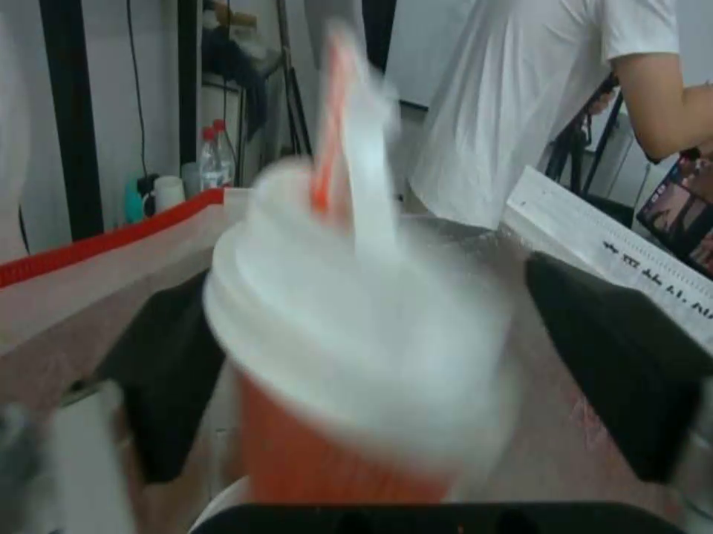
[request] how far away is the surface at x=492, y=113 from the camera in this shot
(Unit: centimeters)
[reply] It's roughly 84.0 centimeters from the lens.
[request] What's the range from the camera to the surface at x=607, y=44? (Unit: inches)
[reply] 26.4 inches, roughly.
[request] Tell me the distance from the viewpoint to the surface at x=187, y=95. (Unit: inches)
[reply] That's 43.0 inches.
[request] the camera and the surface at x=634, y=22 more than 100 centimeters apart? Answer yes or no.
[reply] no
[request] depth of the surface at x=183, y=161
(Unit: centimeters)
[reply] About 115.9 centimeters from the camera.
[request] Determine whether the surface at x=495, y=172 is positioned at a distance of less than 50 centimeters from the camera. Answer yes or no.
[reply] no
